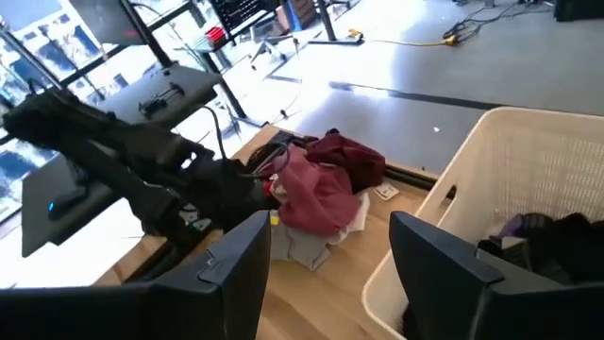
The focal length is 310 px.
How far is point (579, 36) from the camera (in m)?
2.01
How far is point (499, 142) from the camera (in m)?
0.39
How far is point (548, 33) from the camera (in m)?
2.14
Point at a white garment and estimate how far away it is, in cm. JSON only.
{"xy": [355, 226], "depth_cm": 58.2}
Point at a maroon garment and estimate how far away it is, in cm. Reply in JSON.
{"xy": [317, 212], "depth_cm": 54.1}
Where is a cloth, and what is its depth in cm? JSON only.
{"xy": [336, 150], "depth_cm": 63.6}
